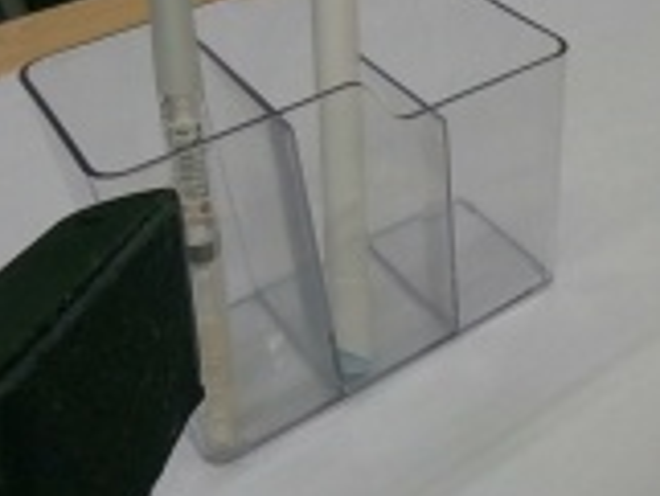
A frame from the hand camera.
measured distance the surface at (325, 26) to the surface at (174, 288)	16 cm.
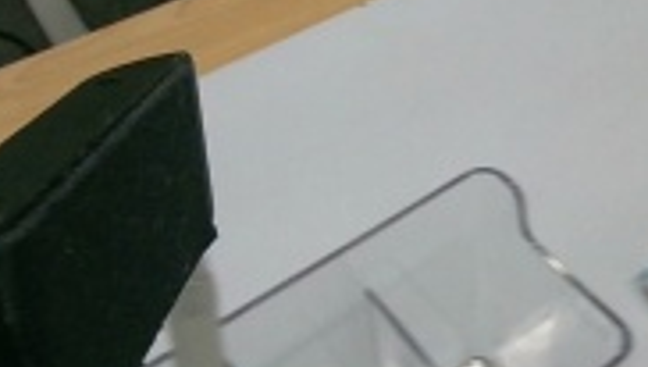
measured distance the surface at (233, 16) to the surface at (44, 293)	42 cm.
